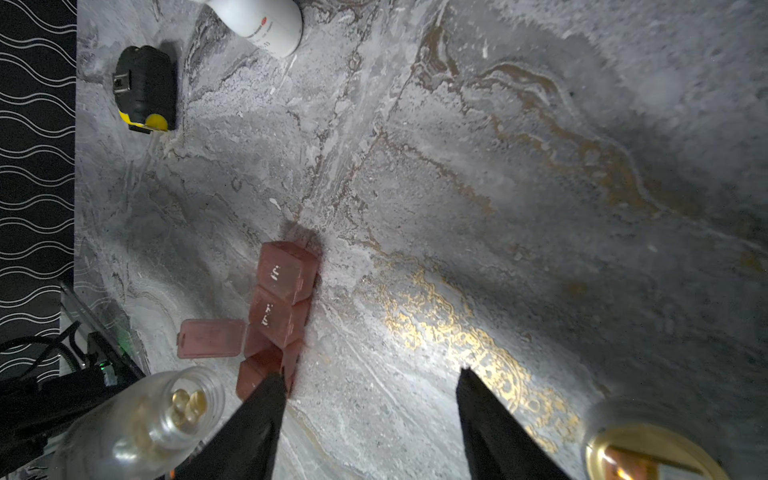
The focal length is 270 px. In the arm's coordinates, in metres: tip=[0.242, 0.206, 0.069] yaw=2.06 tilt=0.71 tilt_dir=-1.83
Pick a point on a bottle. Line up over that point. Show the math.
Bottle: pixel (137, 435)
Spot straight below the gripper: (427, 332)
Gap right in the image ≈ -0.124 m
Gap up in the image ≈ -0.048 m
Image right, in the arm's axes = (cos(yaw), sin(yaw)) = (cos(2.06), sin(2.06)) = (-0.470, 0.883)
Image up, in the arm's axes = (-sin(yaw), cos(yaw)) = (-0.883, -0.470)
Move = gap right × image right + gap up × image up = -0.124 × (-0.470, 0.883) + (-0.048) × (-0.883, -0.470) = (0.101, -0.087) m
Target = tip + move = (0.242, 0.206) + (0.101, -0.087) = (0.343, 0.119) m
Distance to move = √(0.101² + (-0.087)²) = 0.133 m
Lined up before the move (within 0.02 m)? 0.133 ≥ 0.02, so no
